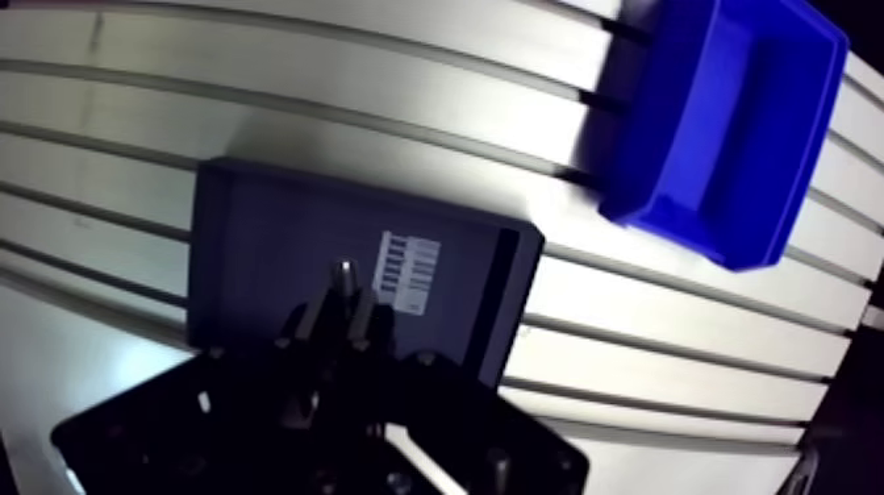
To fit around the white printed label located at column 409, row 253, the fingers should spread 36mm.
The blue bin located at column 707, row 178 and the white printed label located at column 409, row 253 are 209mm apart.
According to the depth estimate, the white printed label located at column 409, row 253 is 314mm from the camera.
